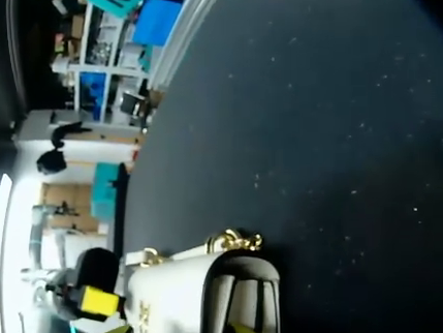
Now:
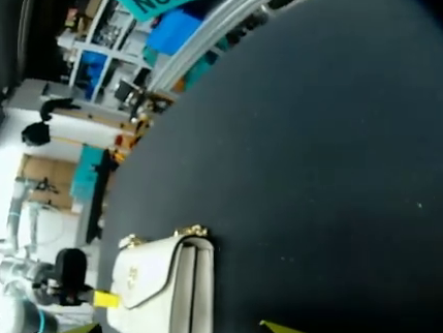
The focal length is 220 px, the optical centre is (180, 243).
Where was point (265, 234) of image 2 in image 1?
[354, 173]
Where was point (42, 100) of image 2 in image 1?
[52, 128]
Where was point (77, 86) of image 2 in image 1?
[84, 109]
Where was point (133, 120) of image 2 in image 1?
[144, 130]
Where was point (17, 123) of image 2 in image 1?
[30, 155]
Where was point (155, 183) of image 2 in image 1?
[163, 172]
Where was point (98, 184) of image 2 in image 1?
[118, 200]
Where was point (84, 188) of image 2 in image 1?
[104, 206]
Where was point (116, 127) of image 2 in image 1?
[130, 143]
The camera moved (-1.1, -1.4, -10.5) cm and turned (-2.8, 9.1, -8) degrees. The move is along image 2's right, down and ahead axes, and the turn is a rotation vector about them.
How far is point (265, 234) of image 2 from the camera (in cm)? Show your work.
Match in image 1: (354, 173)
Lens distortion: too large to triangulate
Estimated depth ~ 18.0 cm
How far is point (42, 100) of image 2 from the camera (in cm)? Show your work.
Match in image 1: (52, 128)
Lens distortion: too large to triangulate
Estimated depth ~ 246.0 cm
